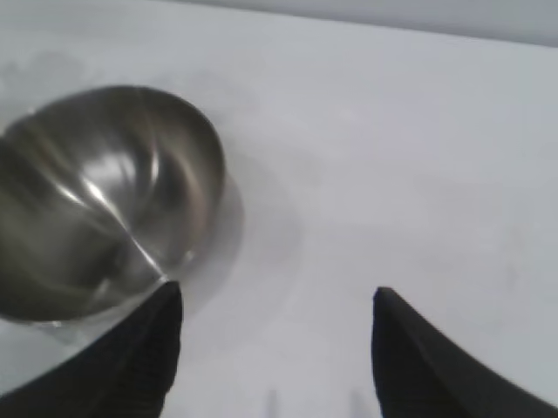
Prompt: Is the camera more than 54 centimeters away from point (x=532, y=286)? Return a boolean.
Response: false

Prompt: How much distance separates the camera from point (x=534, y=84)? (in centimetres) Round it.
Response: 48 centimeters

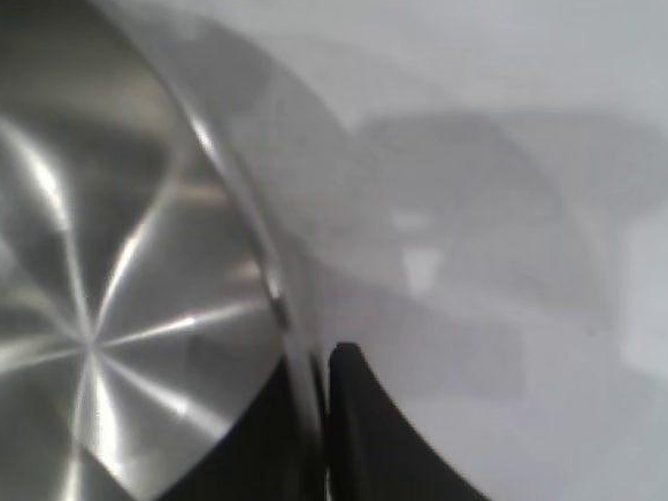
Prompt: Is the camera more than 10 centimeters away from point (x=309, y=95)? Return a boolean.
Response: true

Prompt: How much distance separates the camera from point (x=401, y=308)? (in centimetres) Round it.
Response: 20 centimeters

